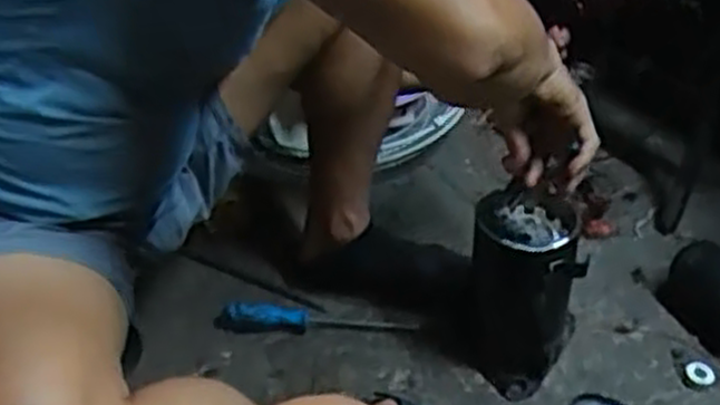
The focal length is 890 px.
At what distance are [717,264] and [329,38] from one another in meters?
0.58

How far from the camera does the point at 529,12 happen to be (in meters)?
0.73

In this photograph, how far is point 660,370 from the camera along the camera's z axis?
1.10 m

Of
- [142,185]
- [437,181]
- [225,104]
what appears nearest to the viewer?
[142,185]

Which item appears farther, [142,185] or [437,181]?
[437,181]

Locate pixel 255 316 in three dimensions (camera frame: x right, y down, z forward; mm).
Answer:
(-135, 147, 1148)

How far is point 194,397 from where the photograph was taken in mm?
734

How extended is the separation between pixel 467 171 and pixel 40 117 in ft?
2.63

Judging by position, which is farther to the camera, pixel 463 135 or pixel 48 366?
pixel 463 135

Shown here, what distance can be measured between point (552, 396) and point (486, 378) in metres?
0.08

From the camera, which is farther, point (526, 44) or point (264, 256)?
point (264, 256)

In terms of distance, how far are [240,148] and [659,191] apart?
666 mm

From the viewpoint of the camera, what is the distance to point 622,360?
112.4 cm

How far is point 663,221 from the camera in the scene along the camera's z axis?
1.34 meters

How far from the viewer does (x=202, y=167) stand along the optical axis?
1.01 m

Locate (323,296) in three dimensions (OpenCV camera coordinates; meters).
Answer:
(-0.049, 0.126, 1.197)

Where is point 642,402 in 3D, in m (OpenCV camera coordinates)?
(0.333, 0.235, 1.075)

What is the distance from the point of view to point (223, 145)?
100.2 cm

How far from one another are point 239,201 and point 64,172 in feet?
1.81

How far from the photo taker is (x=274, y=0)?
804mm

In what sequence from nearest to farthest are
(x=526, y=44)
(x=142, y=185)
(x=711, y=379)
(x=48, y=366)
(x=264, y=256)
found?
1. (x=48, y=366)
2. (x=526, y=44)
3. (x=142, y=185)
4. (x=711, y=379)
5. (x=264, y=256)

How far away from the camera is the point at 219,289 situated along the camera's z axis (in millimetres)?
1230

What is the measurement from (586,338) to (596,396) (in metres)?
0.12
